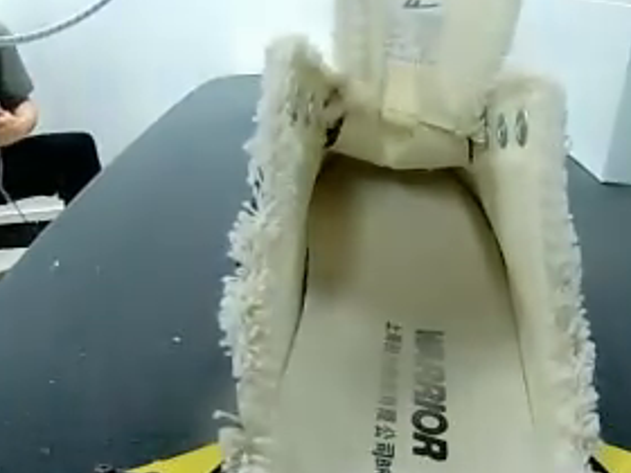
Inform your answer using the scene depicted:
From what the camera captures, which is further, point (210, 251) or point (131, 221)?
point (131, 221)

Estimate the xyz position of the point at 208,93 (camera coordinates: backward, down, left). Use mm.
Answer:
(-563, -177, 137)

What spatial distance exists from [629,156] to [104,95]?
1501mm

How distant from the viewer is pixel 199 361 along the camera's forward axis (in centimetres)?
16.4

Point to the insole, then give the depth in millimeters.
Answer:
[400,417], 105 millimeters

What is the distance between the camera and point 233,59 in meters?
1.35

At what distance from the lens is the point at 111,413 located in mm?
143

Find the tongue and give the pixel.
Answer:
(415, 37)

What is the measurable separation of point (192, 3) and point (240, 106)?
1003 mm

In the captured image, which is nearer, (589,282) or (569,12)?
(589,282)

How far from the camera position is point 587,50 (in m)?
0.32

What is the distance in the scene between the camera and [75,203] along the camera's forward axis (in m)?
0.29

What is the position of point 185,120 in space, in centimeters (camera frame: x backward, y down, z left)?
(-45.5, -11.6, 13.2)

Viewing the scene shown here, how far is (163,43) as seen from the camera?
1.32 m

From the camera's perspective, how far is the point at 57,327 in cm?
18.2

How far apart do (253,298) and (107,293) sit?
0.14 m

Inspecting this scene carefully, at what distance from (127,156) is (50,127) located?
139.0cm

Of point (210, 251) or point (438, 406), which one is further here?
point (210, 251)

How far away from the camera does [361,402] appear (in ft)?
0.36
